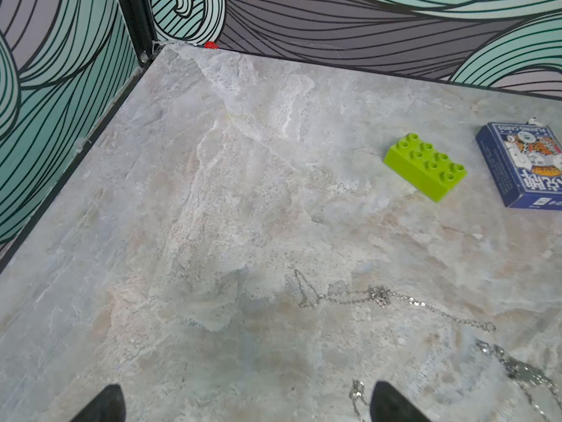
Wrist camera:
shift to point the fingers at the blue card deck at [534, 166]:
Right 26 cm, then up 3 cm.
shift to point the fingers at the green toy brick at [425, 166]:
Right 17 cm, then up 3 cm.
